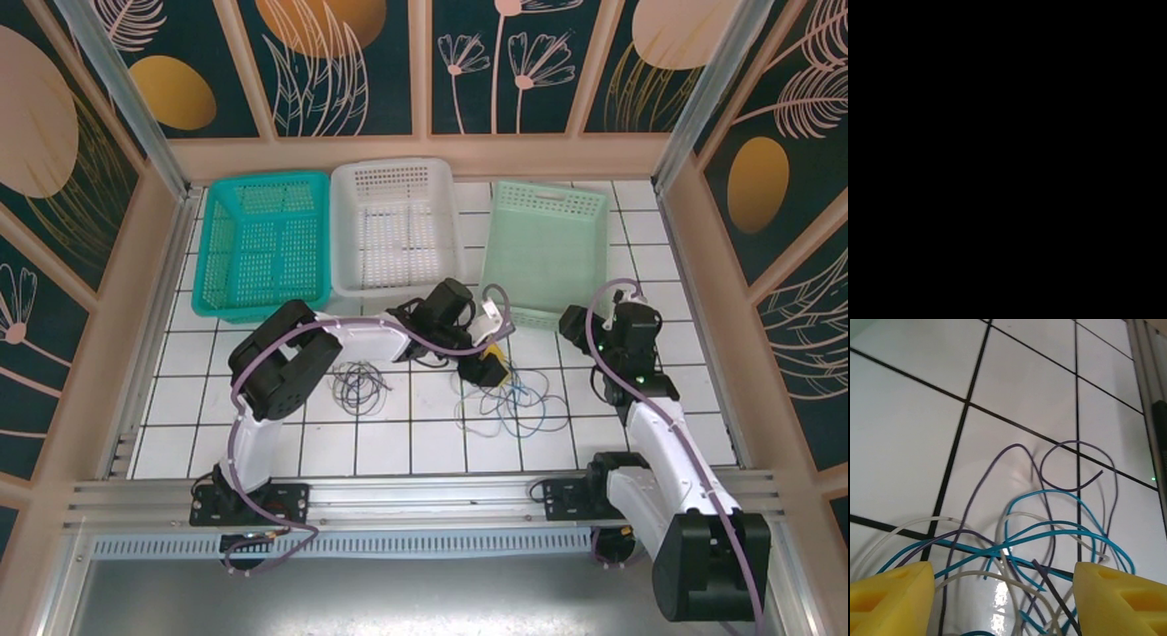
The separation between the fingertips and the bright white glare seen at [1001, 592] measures 2.2 inches.
